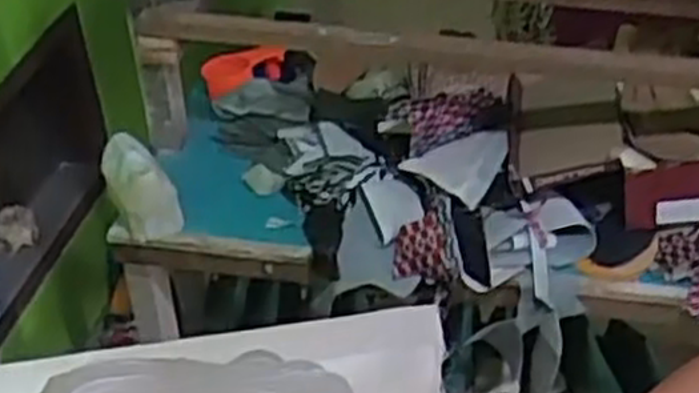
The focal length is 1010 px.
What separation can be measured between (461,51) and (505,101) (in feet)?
0.617

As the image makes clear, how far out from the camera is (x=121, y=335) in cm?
192.8

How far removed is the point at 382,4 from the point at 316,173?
240 mm

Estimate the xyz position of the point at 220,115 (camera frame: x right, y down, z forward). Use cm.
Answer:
(-18.1, -11.4, 143.5)

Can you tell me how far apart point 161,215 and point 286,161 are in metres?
0.182

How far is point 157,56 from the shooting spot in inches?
49.40

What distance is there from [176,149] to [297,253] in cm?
26.5

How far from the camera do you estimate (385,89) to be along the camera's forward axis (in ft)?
4.773

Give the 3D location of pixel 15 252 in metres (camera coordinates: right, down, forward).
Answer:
(-0.558, 0.094, 1.721)

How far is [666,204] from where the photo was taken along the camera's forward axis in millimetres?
1204

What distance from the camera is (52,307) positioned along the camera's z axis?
69.72 inches

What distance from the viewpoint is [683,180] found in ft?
3.913

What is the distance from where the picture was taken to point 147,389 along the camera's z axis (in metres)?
0.929

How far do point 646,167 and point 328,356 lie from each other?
0.470m

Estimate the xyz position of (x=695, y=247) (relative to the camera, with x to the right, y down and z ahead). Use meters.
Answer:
(0.425, 0.062, 1.213)

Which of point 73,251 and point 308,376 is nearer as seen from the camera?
point 308,376

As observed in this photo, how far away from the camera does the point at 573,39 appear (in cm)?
133.7

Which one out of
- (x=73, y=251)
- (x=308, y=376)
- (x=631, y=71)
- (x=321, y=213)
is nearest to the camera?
(x=308, y=376)

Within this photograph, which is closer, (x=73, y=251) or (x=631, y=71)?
(x=631, y=71)

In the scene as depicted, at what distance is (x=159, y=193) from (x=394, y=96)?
0.385 metres

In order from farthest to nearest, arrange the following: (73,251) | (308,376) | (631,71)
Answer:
(73,251) → (631,71) → (308,376)

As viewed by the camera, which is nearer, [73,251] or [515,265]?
[515,265]

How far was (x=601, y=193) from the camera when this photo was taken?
1279 mm
